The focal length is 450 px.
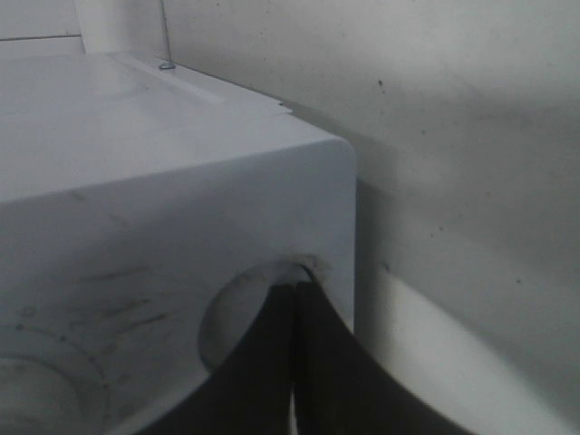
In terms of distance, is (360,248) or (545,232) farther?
(360,248)

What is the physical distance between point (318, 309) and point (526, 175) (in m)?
0.052

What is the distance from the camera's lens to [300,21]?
0.160 m

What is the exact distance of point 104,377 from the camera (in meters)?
0.100

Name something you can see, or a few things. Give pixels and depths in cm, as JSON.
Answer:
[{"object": "round button", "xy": [237, 318], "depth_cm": 11.2}]

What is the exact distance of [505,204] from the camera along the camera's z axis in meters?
0.100

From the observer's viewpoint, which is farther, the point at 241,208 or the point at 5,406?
the point at 241,208

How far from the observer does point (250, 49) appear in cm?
20.3

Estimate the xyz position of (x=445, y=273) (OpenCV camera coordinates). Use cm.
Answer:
(4.2, 2.0, 12.1)

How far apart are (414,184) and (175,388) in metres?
0.081

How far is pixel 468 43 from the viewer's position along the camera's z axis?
10.0 cm

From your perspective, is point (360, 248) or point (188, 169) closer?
point (188, 169)

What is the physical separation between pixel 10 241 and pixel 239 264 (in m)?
0.046

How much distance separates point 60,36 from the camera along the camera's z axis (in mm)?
771

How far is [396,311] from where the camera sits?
14.5 cm

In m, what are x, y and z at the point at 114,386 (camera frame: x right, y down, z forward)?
(-0.039, 0.041, 0.102)

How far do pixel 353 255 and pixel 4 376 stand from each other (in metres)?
0.083

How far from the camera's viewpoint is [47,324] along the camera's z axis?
0.090m
